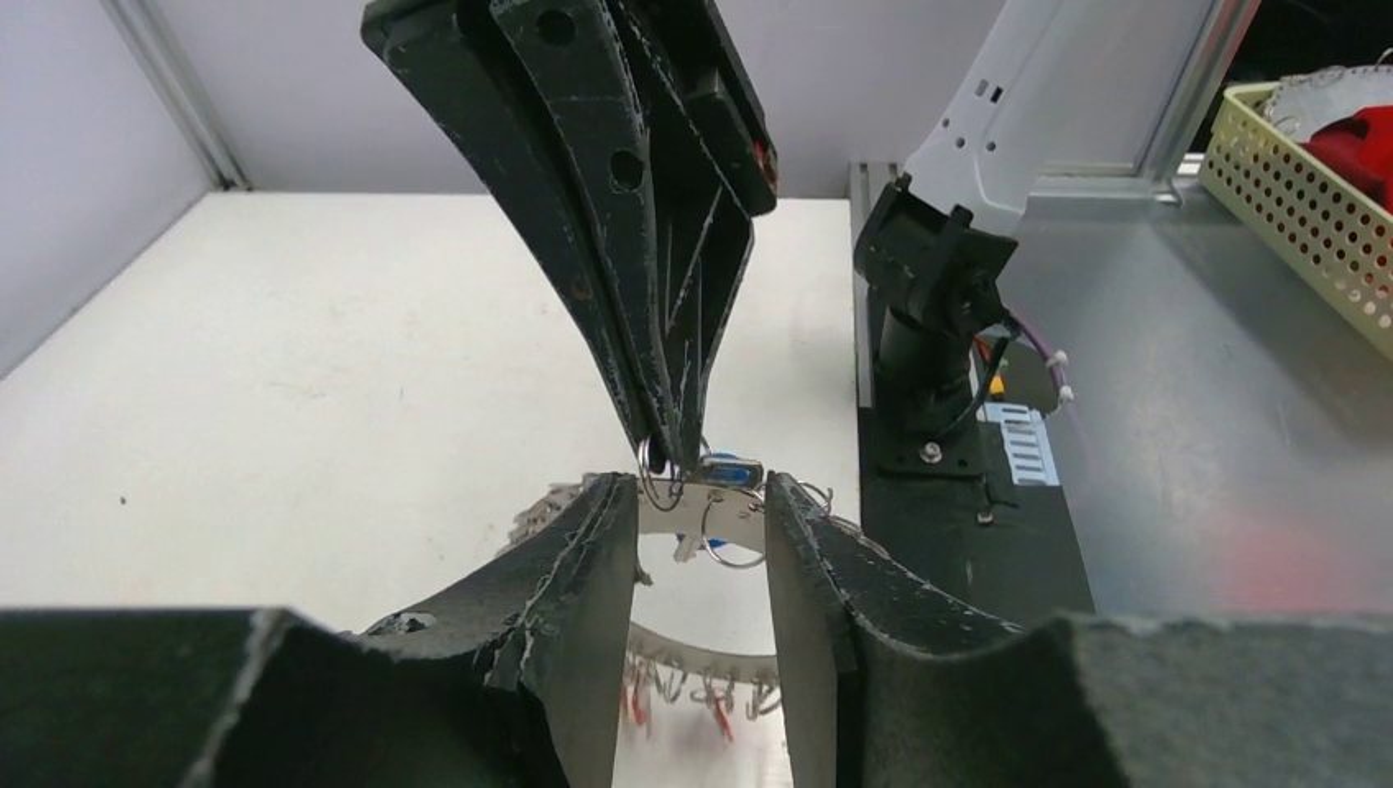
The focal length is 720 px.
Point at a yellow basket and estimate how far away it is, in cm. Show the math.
Location: (1328, 229)
Opposite edges: (1280, 254), (1348, 186)
Size in the image = sqrt((1348 - 1280)^2 + (254 - 186)^2) = 96 px
Real size ≈ 7.1 cm
Distance = focal length * real size / size in the image = 720 * 7.1 / 96 = 53.2 cm
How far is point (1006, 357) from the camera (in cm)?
53.9
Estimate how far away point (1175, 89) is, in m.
0.623
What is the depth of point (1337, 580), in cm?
40.5
